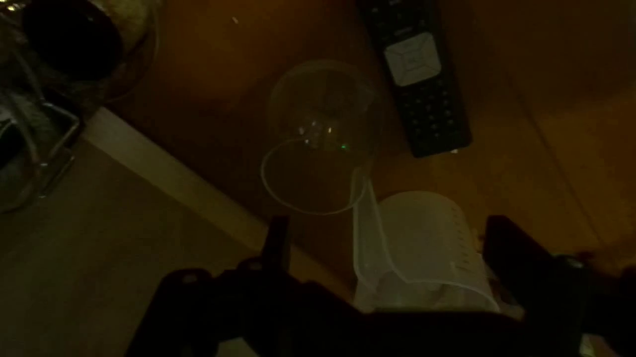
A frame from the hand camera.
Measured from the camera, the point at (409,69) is 10.3in away.
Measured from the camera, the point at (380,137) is 13.4in away.
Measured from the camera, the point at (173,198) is 14.8in away.
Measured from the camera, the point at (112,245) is 12.2in away.
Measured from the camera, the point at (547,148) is 12.8in away.
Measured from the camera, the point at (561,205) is 14.6in away.
